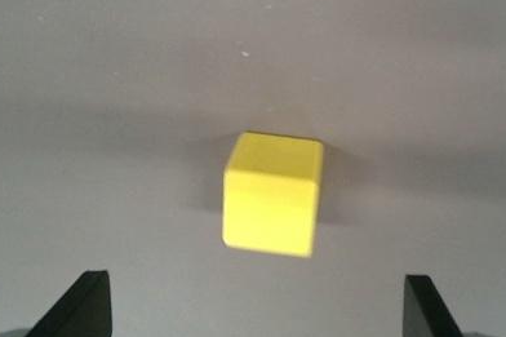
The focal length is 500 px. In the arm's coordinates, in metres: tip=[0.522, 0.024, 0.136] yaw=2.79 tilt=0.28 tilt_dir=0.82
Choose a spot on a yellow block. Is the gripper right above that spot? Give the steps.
Yellow block: at (273, 171)
Spot straight below the gripper: (300, 117)
Error right in the picture ≈ -0.011 m
Error up in the picture ≈ -0.013 m
Picture right, in the arm's axes = (cos(yaw), sin(yaw)) = (cos(2.79), sin(2.79)) = (-0.939, 0.344)
Picture up, in the arm's axes = (-sin(yaw), cos(yaw)) = (-0.344, -0.939)
Move = error right × picture right + error up × picture up = -0.011 × (-0.939, 0.344) + (-0.013) × (-0.344, -0.939) = (0.015, 0.008) m
Goal = tip + move = (0.522, 0.024) + (0.015, 0.008) = (0.537, 0.032) m
Distance to move = √(0.015² + 0.008²) = 0.017 m
Lined up (within 0.02 m)? 0.017 < 0.02, so yes
